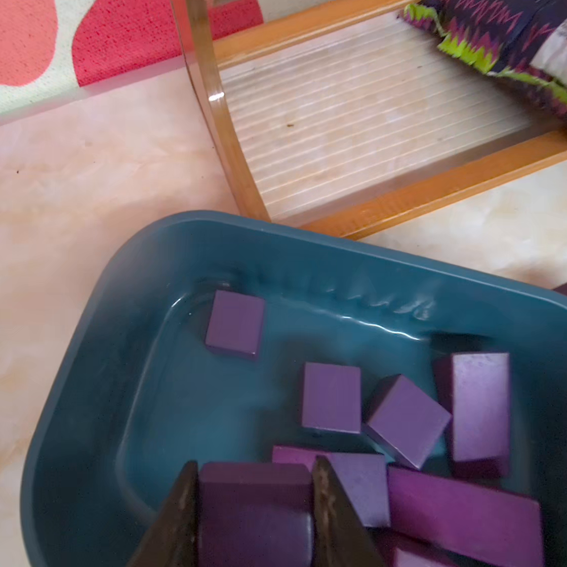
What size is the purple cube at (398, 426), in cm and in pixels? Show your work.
Real size ≈ 3.3 cm
Edge pixels: (382, 447), (425, 393)
Apparent size = √((425 - 382)² + (447 - 393)²) = 69 px
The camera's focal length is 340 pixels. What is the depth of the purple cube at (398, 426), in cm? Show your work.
Depth = focal length · real size / apparent size = 340 · 3.3 / 69 = 16.3 cm
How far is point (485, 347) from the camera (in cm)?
18.8
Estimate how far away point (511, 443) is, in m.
0.185
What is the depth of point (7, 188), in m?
0.265
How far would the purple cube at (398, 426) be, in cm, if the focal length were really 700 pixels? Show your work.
Depth = focal length · real size / apparent size = 700 · 3.3 / 69 = 33.5 cm
